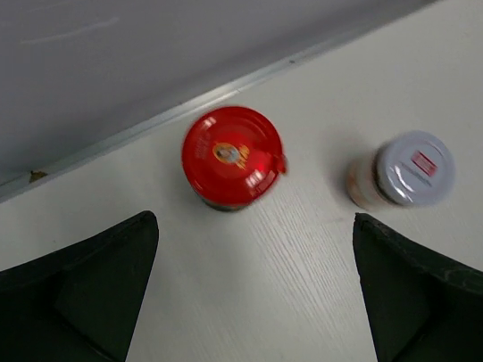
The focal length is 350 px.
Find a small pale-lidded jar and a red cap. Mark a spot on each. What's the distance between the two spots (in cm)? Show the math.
Small pale-lidded jar: pixel (411, 173), depth ≈ 27.9 cm
Red cap: pixel (232, 150), depth ≈ 22.2 cm
Gap in the image plane ≈ 13.8 cm
Depth gap = 27.9 - 22.2 = 5.7 cm
Straight-line distance = √(gap in the image plane² + depth gap²) = √(13.8² + 5.7²) = 14.9 cm
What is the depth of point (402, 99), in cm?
39.1
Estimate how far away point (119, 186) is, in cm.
34.1
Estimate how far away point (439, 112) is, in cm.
39.5
